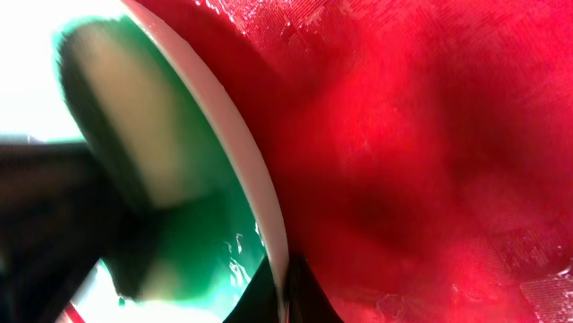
<question>nearer the camera? the spot at pixel (365, 54) or the spot at pixel (218, 221)
Use a full sentence.</question>
<answer>In this photo, of the spot at pixel (365, 54) and the spot at pixel (218, 221), the one closer to the camera is the spot at pixel (365, 54).</answer>
<question>camera to the spot at pixel (508, 290) distance pls
Use a full sentence.</question>
<answer>The picture puts the spot at pixel (508, 290) at a depth of 6.5 cm.</answer>
<question>Depth estimate for the spot at pixel (250, 305), please. Use a full sentence.</question>
<answer>Looking through the camera, the spot at pixel (250, 305) is about 6.1 cm away.</answer>
